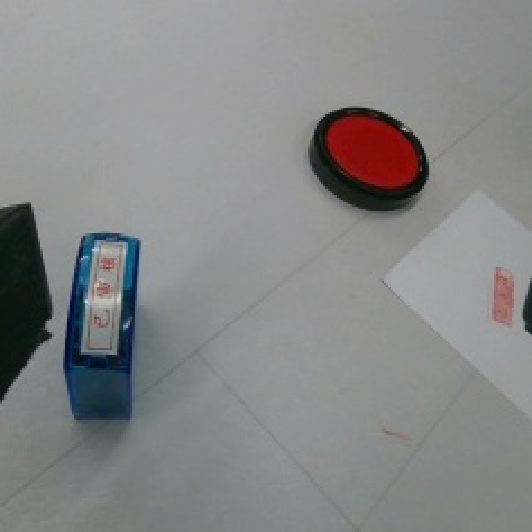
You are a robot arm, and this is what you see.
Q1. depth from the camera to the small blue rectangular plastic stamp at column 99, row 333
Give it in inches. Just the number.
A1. 5.5

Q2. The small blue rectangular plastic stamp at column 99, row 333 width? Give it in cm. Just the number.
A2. 1.8

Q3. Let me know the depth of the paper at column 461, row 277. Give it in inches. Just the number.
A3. 10.1

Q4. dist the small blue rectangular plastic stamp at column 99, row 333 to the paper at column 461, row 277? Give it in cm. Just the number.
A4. 19.4

